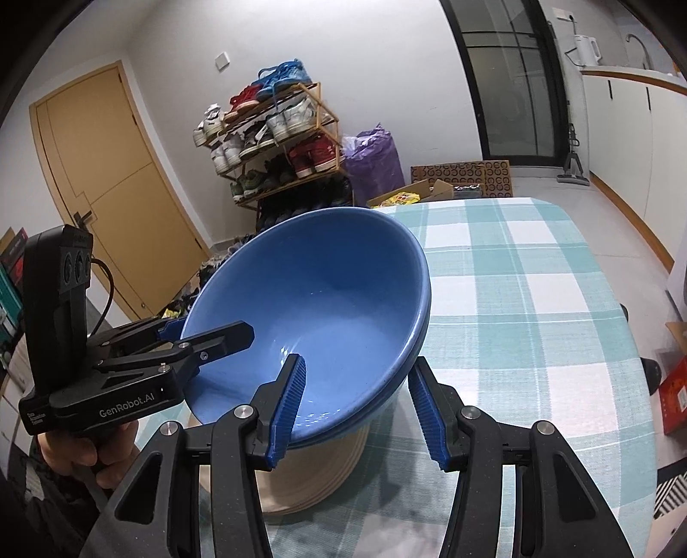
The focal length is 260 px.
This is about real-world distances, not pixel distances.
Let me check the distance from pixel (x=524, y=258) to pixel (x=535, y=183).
5.3 feet

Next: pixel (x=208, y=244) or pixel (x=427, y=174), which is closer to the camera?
pixel (x=427, y=174)

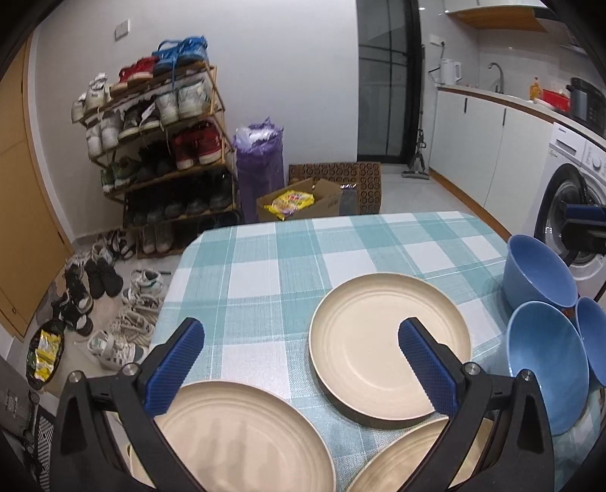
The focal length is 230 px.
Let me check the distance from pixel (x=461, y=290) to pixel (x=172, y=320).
1.4 feet

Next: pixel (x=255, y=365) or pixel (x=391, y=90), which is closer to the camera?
pixel (x=255, y=365)

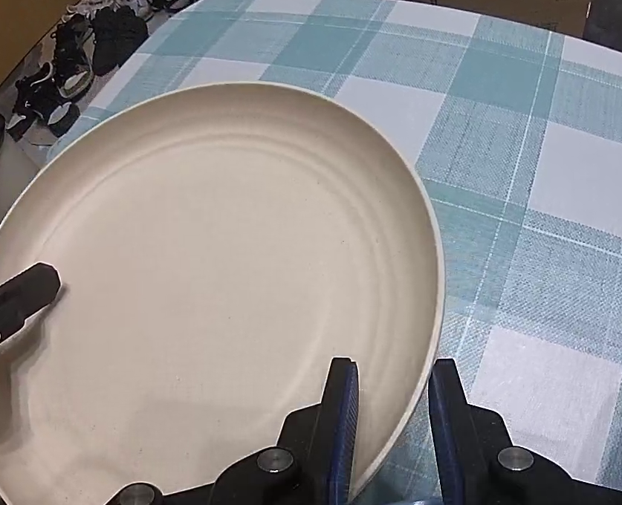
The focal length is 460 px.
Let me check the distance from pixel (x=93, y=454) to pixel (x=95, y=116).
1.1 feet

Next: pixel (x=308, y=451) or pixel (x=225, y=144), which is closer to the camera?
pixel (x=308, y=451)

